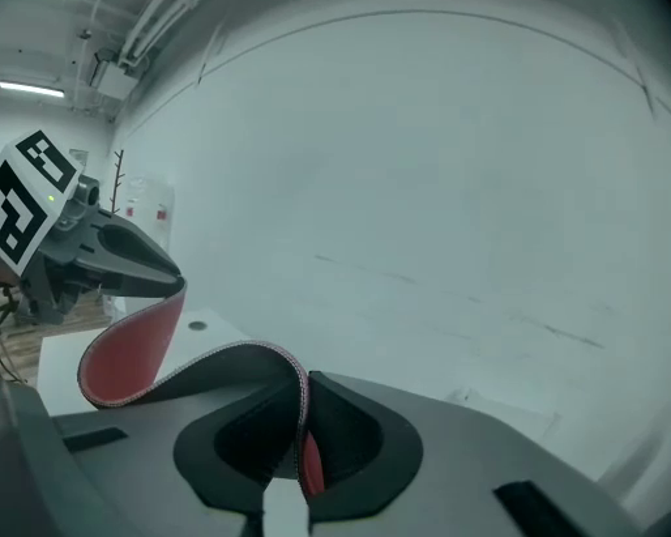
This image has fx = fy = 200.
<question>Where along the depth axis is pixel (184, 118), counting from the camera? Roughly is fine.</question>
<answer>91 centimeters.</answer>
<question>From where this photo was taken, how far away is pixel (401, 354)? Roughly is fine.</question>
<answer>53 centimeters.</answer>
<question>Of pixel (380, 289) and pixel (200, 277), which sits deeper in the scene?</question>
<answer>Pixel (200, 277).</answer>
<question>distance camera pixel (404, 220)
Roughly is fine.</question>
<answer>52 centimeters.</answer>
<question>Pixel (150, 170) is how far from the camera? Roughly is fine.</question>
<answer>112 centimeters.</answer>
